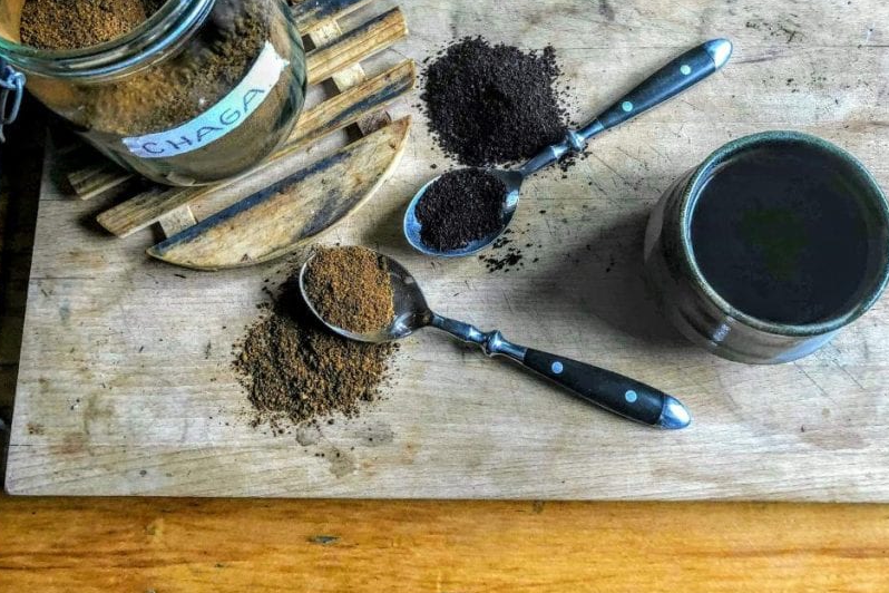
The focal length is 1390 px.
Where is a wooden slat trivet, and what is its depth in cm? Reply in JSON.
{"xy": [301, 139], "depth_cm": 60.1}
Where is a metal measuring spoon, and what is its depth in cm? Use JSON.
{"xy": [521, 355], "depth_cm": 57.6}
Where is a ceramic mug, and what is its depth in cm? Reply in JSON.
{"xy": [769, 248], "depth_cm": 52.7}
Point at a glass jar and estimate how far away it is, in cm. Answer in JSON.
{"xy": [202, 29], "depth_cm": 52.8}
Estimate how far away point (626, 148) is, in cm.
60.4
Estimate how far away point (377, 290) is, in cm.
58.0
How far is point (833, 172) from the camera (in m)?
0.530
